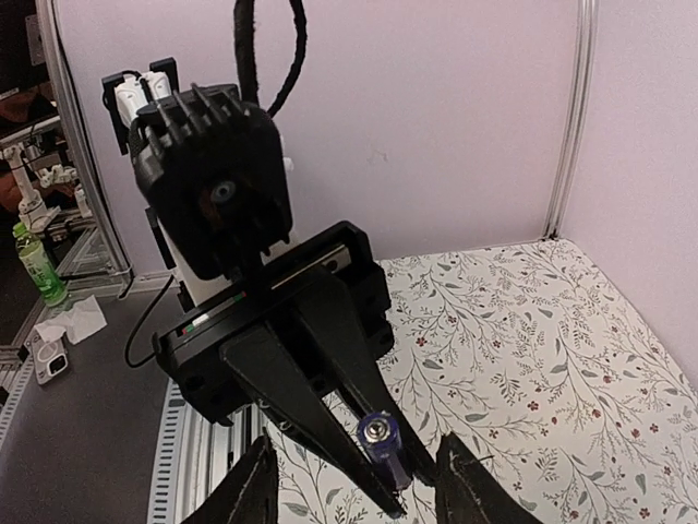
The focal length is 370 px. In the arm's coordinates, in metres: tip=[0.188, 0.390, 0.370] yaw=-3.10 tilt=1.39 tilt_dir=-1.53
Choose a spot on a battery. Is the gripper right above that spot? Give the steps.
Battery: at (378, 431)
Going straight down, the gripper lands at: (356, 464)
Gap right in the image ≈ 0.006 m
Gap up in the image ≈ -0.001 m
Image right, in the arm's axes = (cos(yaw), sin(yaw)) = (cos(-3.10), sin(-3.10)) = (-0.999, -0.042)
Image up, in the arm's axes = (-sin(yaw), cos(yaw)) = (0.042, -0.999)
Move = gap right × image right + gap up × image up = 0.006 × (-0.999, -0.042) + (-0.001) × (0.042, -0.999) = (-0.006, 0.001) m
New position = tip + move = (0.188, 0.390) + (-0.006, 0.001) = (0.182, 0.391) m
Length of the move = √((-0.006)² + 0.001²) = 0.006 m
Lined up (within 0.02 m)? 0.006 < 0.02, so yes
